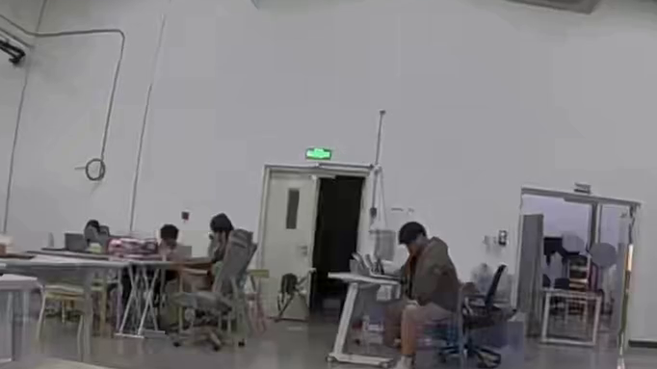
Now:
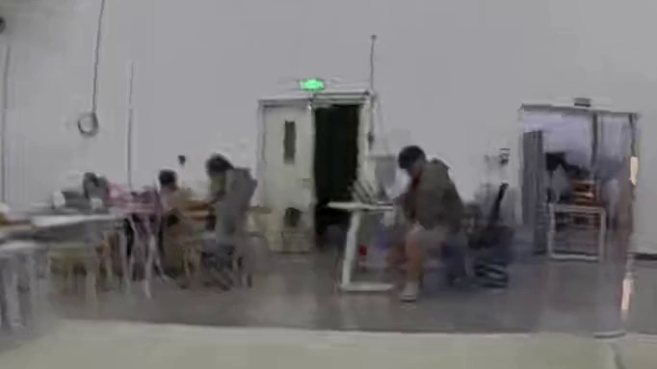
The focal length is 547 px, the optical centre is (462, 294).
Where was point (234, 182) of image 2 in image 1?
[235, 243]
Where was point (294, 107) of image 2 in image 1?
[299, 175]
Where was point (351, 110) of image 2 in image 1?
[355, 182]
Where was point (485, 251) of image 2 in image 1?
[479, 332]
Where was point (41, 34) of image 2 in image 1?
[59, 73]
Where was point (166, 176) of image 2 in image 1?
[167, 231]
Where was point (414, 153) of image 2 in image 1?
[415, 230]
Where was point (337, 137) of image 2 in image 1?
[340, 208]
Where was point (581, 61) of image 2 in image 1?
[583, 147]
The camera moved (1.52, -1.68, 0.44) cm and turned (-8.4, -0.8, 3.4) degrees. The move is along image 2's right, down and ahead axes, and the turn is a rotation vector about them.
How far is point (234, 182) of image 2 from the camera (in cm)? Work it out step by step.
Same point in image 1: (235, 243)
Lens distortion: too large to triangulate
Estimated depth ≈ 440.4 cm
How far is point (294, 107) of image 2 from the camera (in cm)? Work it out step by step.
Same point in image 1: (299, 175)
Lens distortion: too large to triangulate
Estimated depth ≈ 673.2 cm
